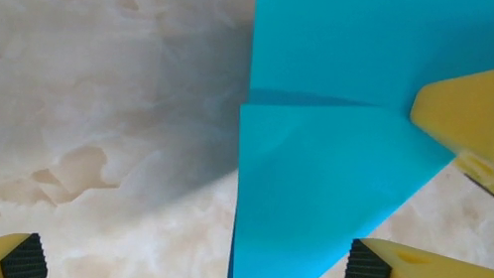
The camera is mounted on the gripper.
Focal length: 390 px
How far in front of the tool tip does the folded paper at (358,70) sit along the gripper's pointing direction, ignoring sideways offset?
0.084 m

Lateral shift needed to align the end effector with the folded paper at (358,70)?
Right 0.067 m

